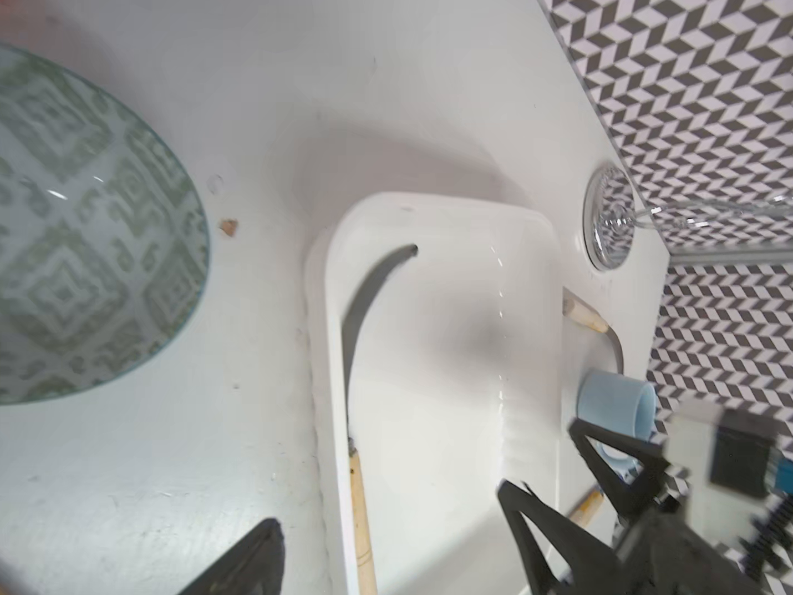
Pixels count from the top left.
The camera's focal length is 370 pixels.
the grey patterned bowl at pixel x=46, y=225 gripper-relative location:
left by 7.2 inches; up by 1.8 inches; forward by 4.2 inches
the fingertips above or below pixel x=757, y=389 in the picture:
below
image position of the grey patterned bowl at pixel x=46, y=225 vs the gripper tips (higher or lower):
higher
